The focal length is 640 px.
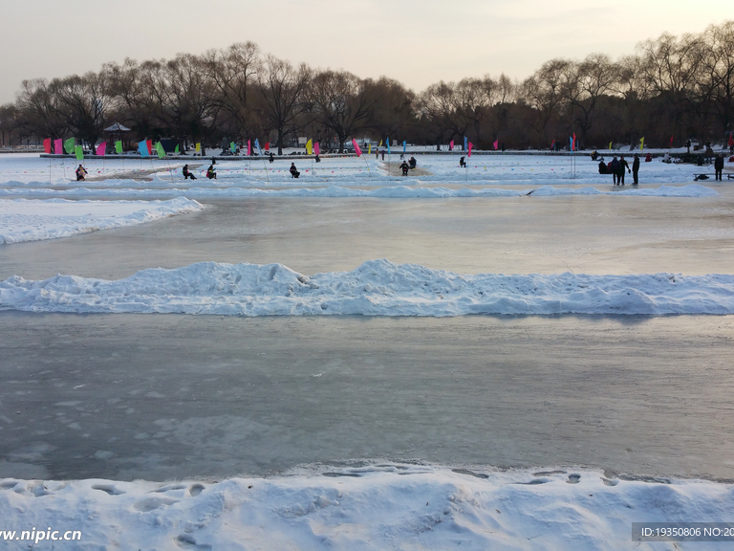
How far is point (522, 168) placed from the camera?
53552mm

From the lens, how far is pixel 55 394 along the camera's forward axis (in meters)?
6.26

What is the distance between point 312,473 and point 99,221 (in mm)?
17639

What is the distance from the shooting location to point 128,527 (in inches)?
152

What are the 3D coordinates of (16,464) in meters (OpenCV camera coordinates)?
(-2.68, 1.44, 4.87)

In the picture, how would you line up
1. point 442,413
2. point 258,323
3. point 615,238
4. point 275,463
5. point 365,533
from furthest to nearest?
point 615,238
point 258,323
point 442,413
point 275,463
point 365,533

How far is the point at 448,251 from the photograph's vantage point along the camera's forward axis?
13.9 meters

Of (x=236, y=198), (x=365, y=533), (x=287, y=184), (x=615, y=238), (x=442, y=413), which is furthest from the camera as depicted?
(x=287, y=184)

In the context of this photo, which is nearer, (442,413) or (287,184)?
(442,413)

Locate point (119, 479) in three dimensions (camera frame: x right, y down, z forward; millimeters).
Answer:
(-1775, 1466, 4580)

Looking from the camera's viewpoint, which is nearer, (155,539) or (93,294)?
(155,539)

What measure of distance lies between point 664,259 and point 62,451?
11439 millimetres

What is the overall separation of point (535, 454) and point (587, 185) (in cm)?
3210

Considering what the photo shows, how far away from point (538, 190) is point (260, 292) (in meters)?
21.3

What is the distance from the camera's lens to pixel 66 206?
25287mm

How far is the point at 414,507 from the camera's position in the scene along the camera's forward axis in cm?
399

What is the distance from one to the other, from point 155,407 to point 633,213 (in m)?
18.7

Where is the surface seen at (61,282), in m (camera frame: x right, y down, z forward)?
(-4.97, 0.12, 10.37)

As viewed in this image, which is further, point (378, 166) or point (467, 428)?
point (378, 166)

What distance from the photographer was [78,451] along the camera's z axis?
5066 millimetres

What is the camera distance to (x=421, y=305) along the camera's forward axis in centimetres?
918

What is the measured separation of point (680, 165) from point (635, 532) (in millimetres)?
52196

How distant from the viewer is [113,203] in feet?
87.4
